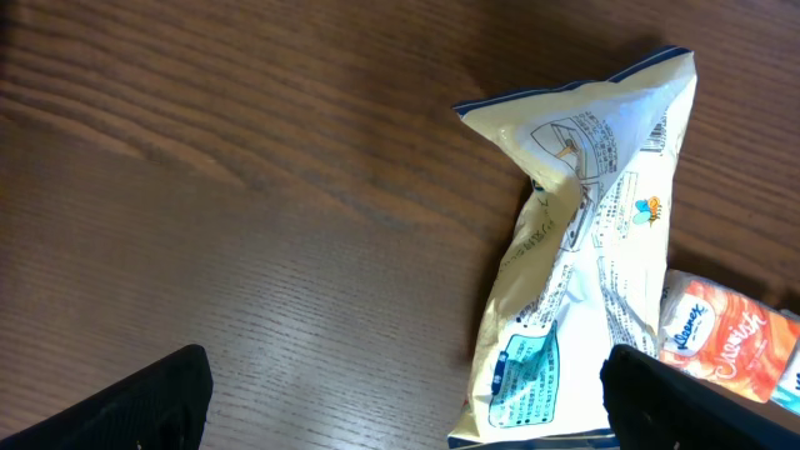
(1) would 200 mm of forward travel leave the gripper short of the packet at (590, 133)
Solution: No
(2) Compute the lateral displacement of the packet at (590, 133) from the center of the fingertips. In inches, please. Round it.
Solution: right by 3
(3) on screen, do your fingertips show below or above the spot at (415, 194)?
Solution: Below
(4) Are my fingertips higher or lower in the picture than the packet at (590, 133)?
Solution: Lower
